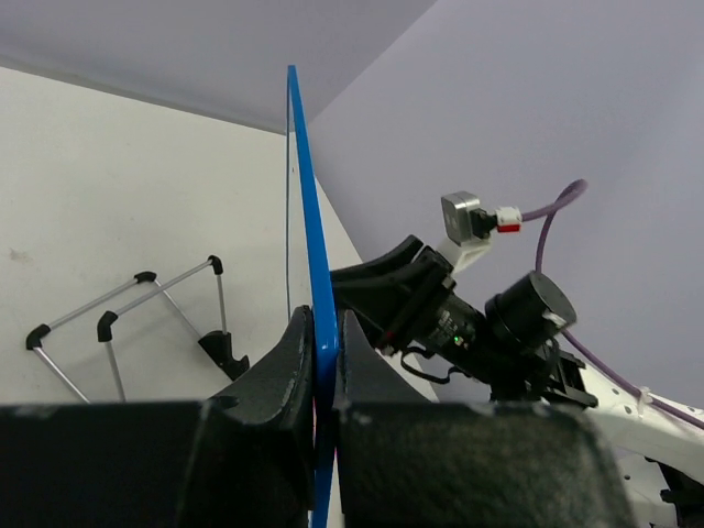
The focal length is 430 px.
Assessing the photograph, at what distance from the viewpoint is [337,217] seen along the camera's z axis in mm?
1007

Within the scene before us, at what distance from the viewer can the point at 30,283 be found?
41.4 cm

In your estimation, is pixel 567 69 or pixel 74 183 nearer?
pixel 74 183

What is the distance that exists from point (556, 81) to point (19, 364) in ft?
2.812

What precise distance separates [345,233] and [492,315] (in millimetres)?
587

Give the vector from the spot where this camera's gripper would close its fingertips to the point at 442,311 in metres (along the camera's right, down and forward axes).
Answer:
(0.086, 0.020, 0.229)

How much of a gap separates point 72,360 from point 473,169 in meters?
0.721

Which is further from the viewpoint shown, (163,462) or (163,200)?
(163,200)

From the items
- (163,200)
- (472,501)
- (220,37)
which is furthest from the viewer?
(220,37)

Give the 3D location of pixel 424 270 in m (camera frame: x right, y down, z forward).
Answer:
(0.061, 0.001, 0.355)

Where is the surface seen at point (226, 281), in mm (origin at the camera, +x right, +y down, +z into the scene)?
(-174, 17, 608)

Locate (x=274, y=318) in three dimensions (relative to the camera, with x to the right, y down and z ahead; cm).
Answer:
(-11.1, 7.4, 64.2)

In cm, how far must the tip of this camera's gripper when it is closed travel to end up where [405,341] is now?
23.1

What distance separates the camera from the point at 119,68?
0.646 meters

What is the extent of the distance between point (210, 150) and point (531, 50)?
0.594 metres

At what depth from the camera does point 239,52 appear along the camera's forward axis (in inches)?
28.63

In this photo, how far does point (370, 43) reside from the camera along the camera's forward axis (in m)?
0.864

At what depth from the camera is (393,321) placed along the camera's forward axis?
365 mm

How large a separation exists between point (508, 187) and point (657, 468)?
501 millimetres

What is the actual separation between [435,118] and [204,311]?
598 mm

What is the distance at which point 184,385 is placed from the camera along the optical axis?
1.572ft

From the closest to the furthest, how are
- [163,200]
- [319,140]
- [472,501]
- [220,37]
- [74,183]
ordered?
[472,501]
[74,183]
[163,200]
[220,37]
[319,140]

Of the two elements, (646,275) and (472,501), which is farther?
(646,275)

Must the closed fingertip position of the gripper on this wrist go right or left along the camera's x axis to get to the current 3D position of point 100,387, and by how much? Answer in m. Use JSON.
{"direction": "left", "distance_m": 0.235}

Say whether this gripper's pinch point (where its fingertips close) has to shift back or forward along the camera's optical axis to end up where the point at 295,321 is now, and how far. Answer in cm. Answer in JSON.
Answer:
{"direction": "back", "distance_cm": 1.9}

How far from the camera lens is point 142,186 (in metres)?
0.580

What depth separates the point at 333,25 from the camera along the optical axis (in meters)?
0.773
